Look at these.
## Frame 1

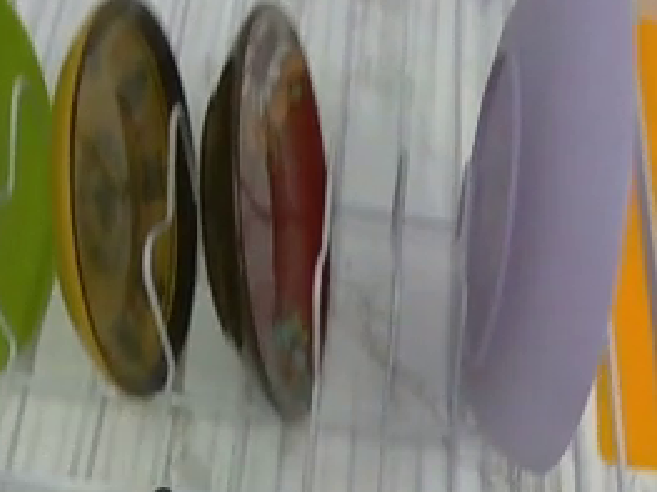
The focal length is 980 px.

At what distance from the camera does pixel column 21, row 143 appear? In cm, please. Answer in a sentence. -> I'd say 41.4 cm.
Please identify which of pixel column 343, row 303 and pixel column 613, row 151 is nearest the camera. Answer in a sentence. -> The nearer one is pixel column 613, row 151.
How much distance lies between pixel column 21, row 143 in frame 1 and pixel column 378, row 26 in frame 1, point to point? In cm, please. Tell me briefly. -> About 24.1 cm.
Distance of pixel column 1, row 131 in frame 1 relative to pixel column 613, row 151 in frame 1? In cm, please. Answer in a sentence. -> My estimate is 23.9 cm.
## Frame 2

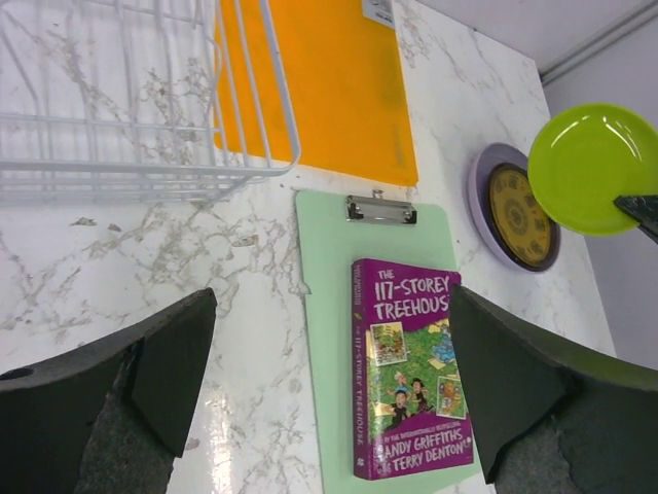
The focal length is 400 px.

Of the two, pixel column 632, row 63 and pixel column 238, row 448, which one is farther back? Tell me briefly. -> Pixel column 632, row 63, by depth.
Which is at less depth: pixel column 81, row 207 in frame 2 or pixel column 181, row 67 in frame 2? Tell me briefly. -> Closer: pixel column 81, row 207 in frame 2
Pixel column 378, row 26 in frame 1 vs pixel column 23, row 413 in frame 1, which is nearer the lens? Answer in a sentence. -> Pixel column 23, row 413 in frame 1 is closest.
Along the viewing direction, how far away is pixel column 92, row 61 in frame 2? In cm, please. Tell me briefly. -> Around 33.1 cm.
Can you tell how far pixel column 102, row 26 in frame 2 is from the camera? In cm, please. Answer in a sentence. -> I'd say 34.3 cm.
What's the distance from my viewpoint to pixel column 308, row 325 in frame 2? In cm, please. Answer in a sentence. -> Its depth is about 37.1 cm.
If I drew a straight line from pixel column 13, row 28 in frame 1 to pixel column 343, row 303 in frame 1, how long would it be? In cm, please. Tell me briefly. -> 17.8 cm
